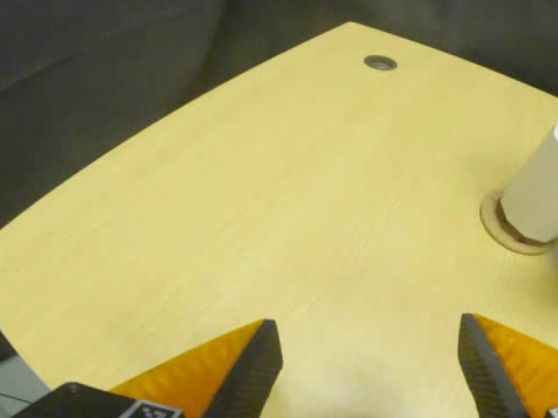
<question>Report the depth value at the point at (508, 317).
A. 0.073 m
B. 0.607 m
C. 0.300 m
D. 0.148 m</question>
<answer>C. 0.300 m</answer>
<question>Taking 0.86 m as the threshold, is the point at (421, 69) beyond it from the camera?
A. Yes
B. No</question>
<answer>B. No</answer>
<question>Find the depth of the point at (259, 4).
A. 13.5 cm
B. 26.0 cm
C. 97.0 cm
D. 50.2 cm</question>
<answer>C. 97.0 cm</answer>
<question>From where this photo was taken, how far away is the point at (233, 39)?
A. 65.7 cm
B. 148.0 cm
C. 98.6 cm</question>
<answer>C. 98.6 cm</answer>
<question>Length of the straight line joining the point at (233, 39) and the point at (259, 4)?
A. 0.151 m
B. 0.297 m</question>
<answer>A. 0.151 m</answer>
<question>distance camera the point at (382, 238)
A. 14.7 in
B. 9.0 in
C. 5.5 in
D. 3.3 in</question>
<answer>A. 14.7 in</answer>
